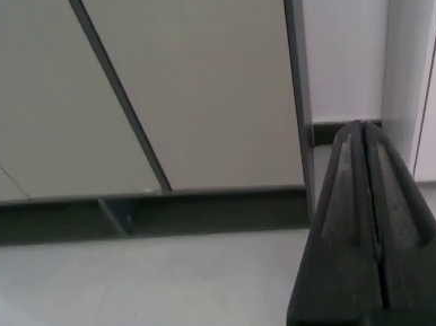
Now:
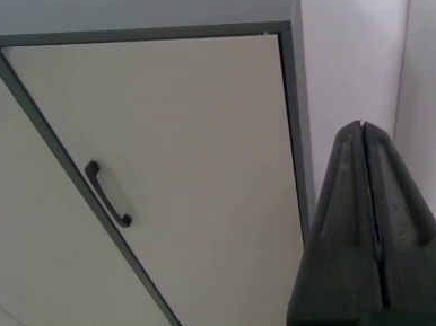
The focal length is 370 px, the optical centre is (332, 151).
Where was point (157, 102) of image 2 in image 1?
out of view
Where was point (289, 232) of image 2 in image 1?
[272, 8]
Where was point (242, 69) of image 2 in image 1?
out of view
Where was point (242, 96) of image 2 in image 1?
out of view
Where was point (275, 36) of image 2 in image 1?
out of view
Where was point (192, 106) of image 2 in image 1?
out of view
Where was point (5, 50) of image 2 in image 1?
out of view
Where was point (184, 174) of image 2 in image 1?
out of view
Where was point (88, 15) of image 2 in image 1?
out of view
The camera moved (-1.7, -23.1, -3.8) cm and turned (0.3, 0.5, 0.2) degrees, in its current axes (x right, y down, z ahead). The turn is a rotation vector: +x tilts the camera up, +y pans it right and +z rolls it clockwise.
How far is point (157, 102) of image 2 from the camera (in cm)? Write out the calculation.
In image 1: out of view, so can't triangulate
Depth: about 29.6 cm
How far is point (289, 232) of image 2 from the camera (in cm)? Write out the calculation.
In image 1: (272, 8)
Lens distortion: small
Without the rotation = (272, 8) rotated by (-0.3, -0.5, -0.2) degrees = (268, 10)
Parallax in y = 10 - 232 = -222 px
Pixels from centre = 10 - 151 = -141 px
Depth = (focal length * move down - pixels from centre * move ahead) / parallax = (370 * (-23.1) - (-141) * (-3.8)) / (-222) = (-8547 - 535.8) / (-222) = -9082.8 / (-222) = 40.9 cm
